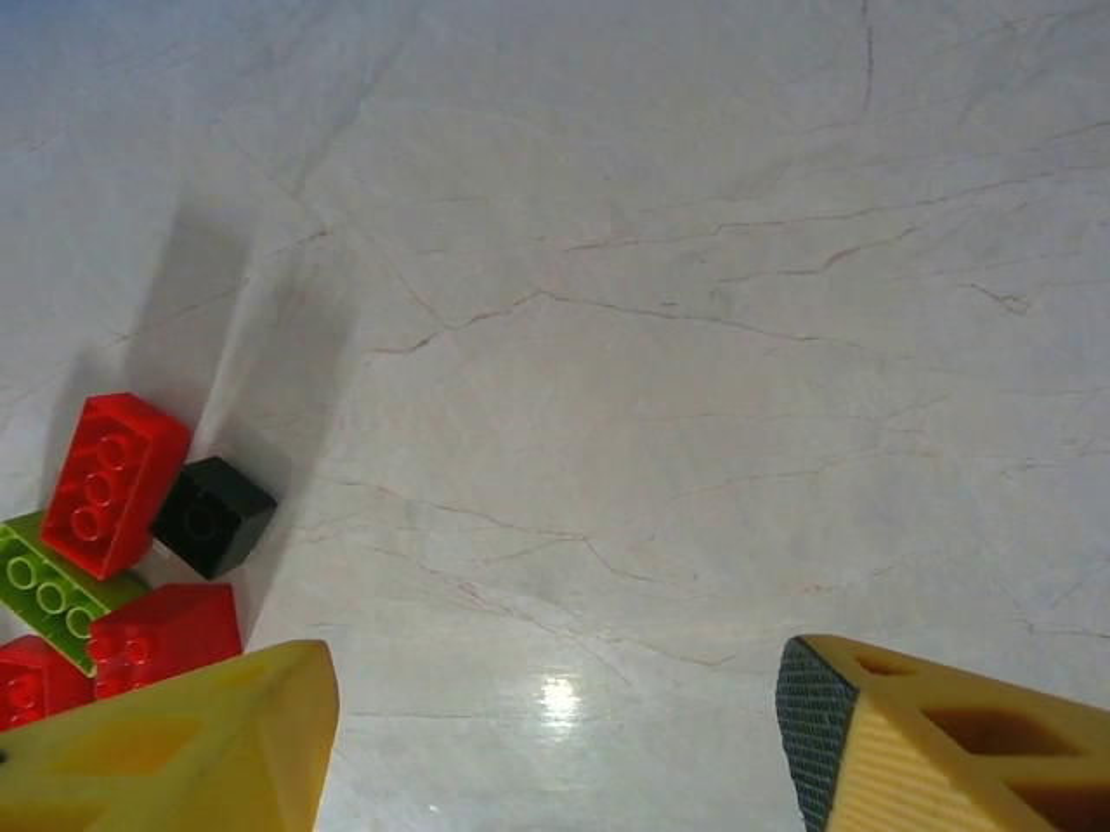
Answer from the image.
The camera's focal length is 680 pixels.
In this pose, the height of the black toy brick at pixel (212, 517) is 24 mm.
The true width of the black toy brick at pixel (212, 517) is 36 mm.
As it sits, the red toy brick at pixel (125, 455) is 24 mm tall.
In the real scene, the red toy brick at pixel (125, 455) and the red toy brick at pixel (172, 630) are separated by 66 mm, point to point.
